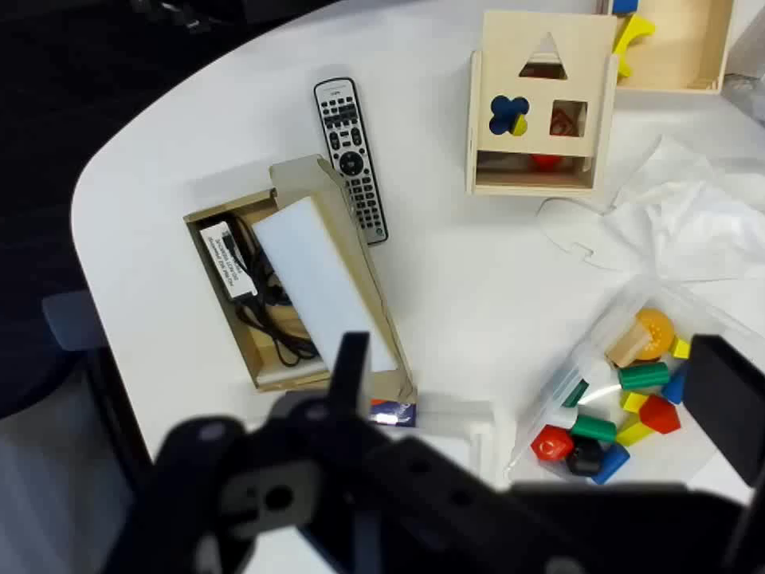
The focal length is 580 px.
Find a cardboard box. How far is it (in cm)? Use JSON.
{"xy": [304, 178], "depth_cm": 69.5}
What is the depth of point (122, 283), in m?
0.84
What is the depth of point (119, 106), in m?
1.48
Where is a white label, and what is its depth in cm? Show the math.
Location: (237, 281)
Edge pixels: (212, 226), (242, 294)
Apparent size = sqrt((242 - 212)**2 + (294 - 226)**2) = 74 px
True size ~ 10.1 cm
Depth = focal length * true size / apparent size = 580 * 10.1 / 74 = 79.2 cm
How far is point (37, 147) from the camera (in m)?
1.53
